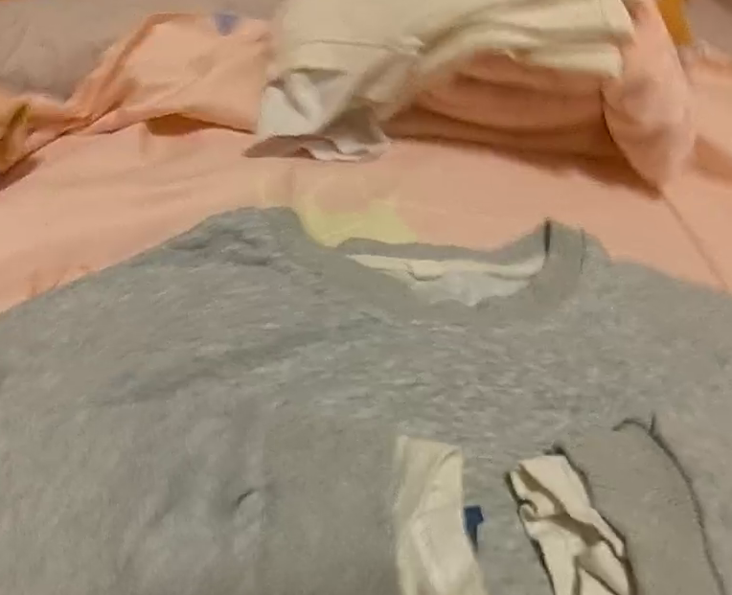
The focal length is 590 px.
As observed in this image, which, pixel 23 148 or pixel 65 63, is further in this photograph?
pixel 65 63

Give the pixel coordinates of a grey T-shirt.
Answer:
(184, 419)

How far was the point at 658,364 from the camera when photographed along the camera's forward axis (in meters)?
0.253

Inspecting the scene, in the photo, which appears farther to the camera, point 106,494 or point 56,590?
point 106,494

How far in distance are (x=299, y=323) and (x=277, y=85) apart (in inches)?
8.26

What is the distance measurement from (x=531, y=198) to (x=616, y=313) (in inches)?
4.38

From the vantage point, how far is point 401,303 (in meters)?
0.254

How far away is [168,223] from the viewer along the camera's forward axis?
0.302 m

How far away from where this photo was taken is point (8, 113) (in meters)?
0.306

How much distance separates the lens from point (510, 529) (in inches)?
7.12

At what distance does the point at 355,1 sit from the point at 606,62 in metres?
0.161

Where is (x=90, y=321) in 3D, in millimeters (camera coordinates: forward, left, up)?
(233, 116, -5)

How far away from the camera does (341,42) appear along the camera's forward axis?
1.166 feet

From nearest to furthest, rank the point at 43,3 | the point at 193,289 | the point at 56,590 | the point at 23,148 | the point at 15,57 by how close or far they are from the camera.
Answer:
1. the point at 56,590
2. the point at 193,289
3. the point at 23,148
4. the point at 15,57
5. the point at 43,3

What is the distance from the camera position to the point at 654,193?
39.9 centimetres

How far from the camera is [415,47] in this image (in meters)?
0.341

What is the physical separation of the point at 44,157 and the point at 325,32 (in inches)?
7.88

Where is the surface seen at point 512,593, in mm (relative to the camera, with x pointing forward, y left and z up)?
(162, -47, -89)
